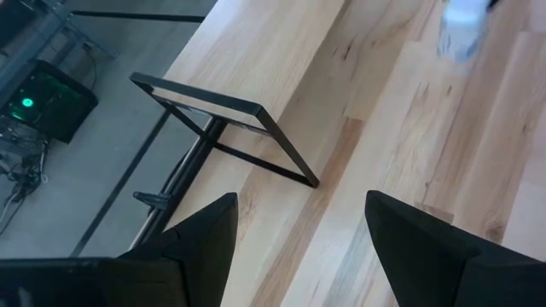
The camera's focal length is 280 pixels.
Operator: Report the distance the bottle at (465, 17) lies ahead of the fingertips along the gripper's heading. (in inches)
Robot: To be level with the bottle at (465, 17), the gripper must still advance 8.1 in.
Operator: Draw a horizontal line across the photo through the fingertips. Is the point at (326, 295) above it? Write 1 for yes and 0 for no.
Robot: 0.
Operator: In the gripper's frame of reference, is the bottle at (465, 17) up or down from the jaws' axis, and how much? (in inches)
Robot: The TCP, moving up or down in the end effector's frame to center on the bottle at (465, 17), needs to go 3.6 in up.
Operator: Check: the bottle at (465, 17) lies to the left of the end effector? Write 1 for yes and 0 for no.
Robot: 0
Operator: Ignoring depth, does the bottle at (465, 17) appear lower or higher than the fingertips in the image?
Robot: In the image, the bottle at (465, 17) appears higher than the fingertips.
